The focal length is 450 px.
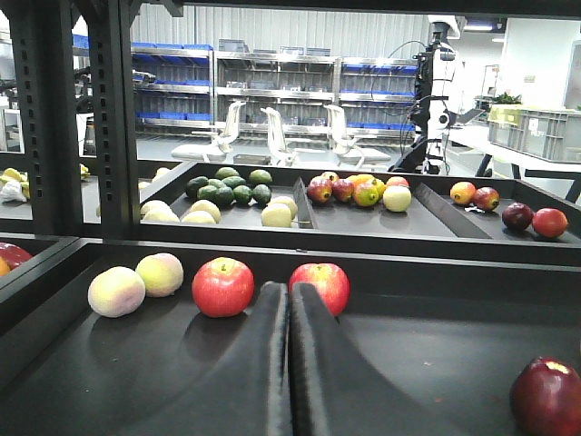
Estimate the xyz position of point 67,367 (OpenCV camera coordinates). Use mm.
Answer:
(-280, 206, 579)

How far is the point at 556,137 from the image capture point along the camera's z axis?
1.973m

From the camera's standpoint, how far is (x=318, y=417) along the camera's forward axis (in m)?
0.063

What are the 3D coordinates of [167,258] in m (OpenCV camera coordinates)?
(-0.209, 0.092, 0.780)

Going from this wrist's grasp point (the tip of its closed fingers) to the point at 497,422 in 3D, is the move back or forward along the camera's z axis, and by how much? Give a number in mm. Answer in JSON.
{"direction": "forward", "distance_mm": 396}

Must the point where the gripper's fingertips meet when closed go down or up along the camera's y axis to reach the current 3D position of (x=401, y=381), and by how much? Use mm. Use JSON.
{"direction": "down", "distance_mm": 197}

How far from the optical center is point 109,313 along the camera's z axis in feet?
2.215

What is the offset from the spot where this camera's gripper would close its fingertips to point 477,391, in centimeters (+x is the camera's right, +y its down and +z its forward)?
(23.9, 20.4, 45.1)

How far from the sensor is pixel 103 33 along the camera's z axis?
30.05 inches

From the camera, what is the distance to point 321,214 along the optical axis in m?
1.284

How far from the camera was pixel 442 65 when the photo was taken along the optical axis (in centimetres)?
217.9

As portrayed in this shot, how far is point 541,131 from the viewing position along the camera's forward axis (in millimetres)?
2082

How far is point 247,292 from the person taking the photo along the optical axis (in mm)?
709

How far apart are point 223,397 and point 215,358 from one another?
1.911ft

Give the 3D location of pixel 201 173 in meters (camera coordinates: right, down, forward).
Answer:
(-0.303, -0.110, 1.582)

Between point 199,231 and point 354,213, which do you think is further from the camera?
point 354,213

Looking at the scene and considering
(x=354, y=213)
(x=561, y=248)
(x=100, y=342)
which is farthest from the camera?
(x=354, y=213)

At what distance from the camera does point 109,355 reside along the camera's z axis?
23.95 inches

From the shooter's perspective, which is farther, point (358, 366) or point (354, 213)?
point (354, 213)

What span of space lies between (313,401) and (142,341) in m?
0.635

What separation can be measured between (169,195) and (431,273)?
2.530 feet

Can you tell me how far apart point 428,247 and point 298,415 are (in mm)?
867

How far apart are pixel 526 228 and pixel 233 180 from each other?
85.9 centimetres

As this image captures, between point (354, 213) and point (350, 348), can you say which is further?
point (354, 213)

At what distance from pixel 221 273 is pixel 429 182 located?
42.04 inches

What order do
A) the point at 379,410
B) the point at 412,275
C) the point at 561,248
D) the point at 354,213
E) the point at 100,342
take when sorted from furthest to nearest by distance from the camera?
the point at 354,213
the point at 561,248
the point at 412,275
the point at 100,342
the point at 379,410

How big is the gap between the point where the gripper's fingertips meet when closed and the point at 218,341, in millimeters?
569
